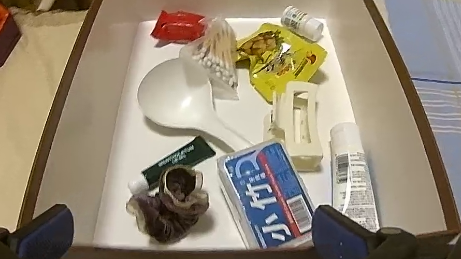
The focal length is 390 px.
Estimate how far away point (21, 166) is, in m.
0.719
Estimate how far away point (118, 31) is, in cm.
41.0
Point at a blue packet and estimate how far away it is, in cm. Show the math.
Location: (265, 195)
Opposite edges: (230, 211), (302, 183)
Size in the image = √((302 − 230)² + (211 − 183)²) = 77 px
Real size ≈ 6.0 cm
Depth = focal length × real size ÷ size in the image = 390 × 6.0 ÷ 77 = 30.4 cm
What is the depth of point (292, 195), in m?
0.286
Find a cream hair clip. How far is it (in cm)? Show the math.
Location: (299, 123)
Opposite edges: (265, 129), (317, 124)
Size in the image = √((317 − 265)² + (129 − 124)²) = 52 px
Real size ≈ 4.9 cm
Depth = focal length × real size ÷ size in the image = 390 × 4.9 ÷ 52 = 36.8 cm
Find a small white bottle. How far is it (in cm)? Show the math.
Location: (302, 23)
Opposite edges: (282, 14), (323, 34)
Size in the image = √((323 − 282)² + (34 − 14)²) = 46 px
Real size ≈ 5.4 cm
Depth = focal length × real size ÷ size in the image = 390 × 5.4 ÷ 46 = 45.8 cm
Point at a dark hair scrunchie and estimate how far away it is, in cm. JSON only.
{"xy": [170, 203], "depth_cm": 28.3}
